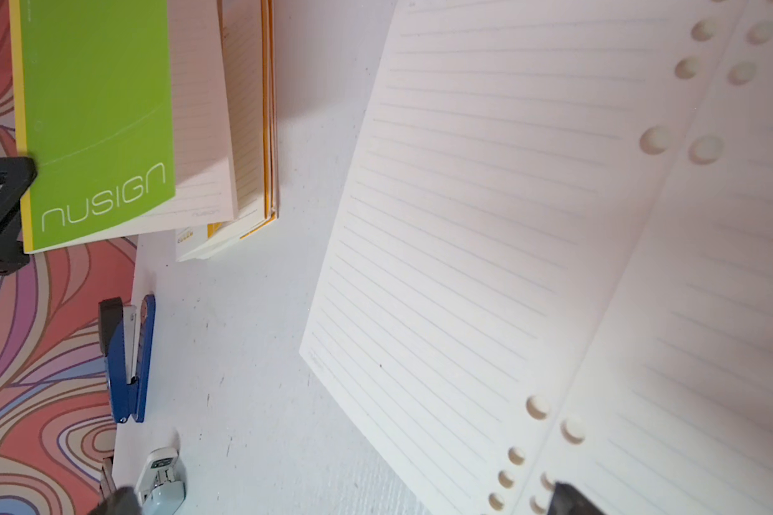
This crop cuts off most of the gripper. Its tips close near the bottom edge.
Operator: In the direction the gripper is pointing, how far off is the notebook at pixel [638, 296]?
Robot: roughly 5cm
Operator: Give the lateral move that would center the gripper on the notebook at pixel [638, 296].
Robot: right by 9cm
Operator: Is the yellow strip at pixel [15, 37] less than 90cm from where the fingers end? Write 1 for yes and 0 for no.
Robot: 1
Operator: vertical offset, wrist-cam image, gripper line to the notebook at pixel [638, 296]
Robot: up by 2cm
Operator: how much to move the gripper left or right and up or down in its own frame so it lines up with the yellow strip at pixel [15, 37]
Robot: left by 24cm, up by 10cm
